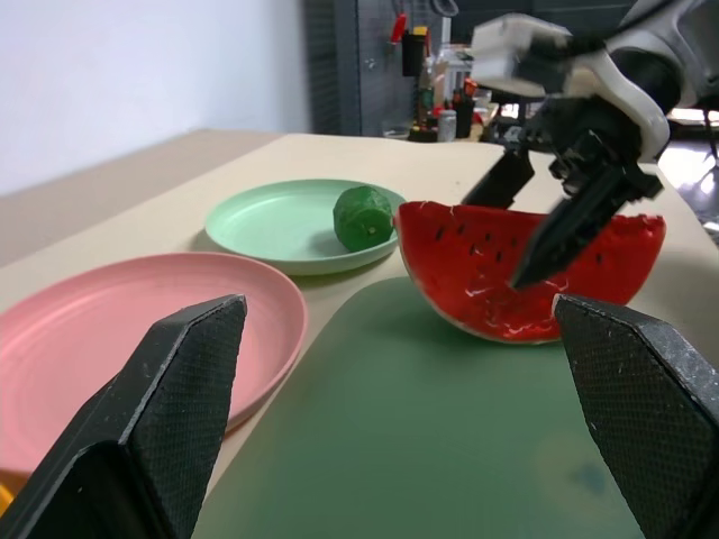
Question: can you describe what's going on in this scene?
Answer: a robot gripper is open over a light tabletop with a pink plate, a mint green plate and a green surface in front of it. a small green fruit-like object sits on the mint plate, and another robot arm is reaching in at a red watermelon slice. there's a white wall on the left and a cluttered area with tools and bottles in the back.

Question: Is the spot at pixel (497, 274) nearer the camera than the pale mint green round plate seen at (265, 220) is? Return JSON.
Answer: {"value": true}

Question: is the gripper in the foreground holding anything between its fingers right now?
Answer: no, it looks empty

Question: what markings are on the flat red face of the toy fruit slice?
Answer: small black seed marks

